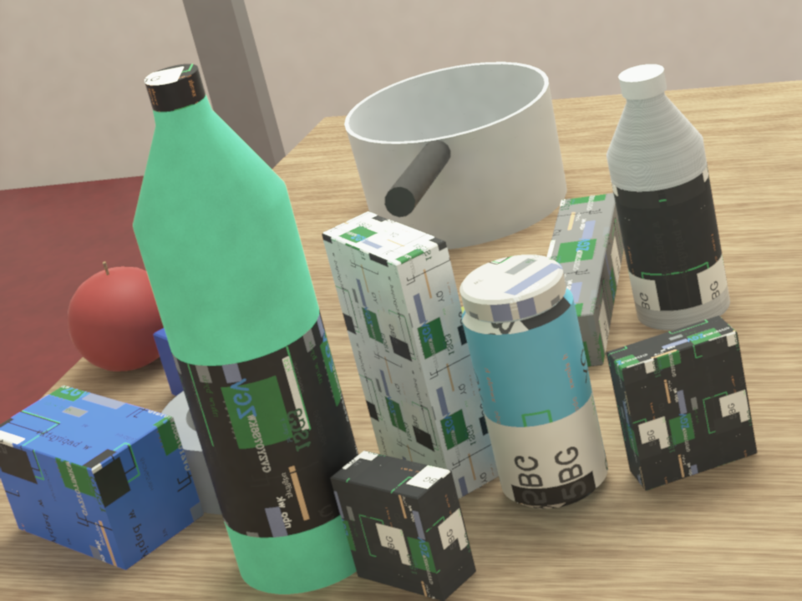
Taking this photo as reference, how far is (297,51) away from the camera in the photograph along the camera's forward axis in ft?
14.07

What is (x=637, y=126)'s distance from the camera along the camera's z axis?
1.25 metres

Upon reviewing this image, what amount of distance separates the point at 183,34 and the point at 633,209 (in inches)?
126.14

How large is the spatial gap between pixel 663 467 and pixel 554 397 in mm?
84

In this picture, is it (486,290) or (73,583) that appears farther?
(73,583)

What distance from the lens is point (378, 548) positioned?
108.1 cm

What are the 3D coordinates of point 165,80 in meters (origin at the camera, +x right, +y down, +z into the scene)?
(-0.126, -0.118, 1.009)

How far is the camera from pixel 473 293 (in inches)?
42.67

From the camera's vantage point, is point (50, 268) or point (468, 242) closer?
point (468, 242)

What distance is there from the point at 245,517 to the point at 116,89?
3.49 m

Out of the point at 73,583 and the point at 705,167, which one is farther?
the point at 705,167

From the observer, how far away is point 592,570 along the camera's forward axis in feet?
3.48

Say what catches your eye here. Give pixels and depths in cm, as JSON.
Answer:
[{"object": "box", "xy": [411, 346], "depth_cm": 112.0}]

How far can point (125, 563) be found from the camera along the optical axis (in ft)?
3.85

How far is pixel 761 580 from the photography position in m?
1.02

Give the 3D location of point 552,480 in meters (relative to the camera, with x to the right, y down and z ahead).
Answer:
(0.089, 0.106, 1.112)

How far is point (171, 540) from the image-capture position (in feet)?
3.92

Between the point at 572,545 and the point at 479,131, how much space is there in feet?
1.53
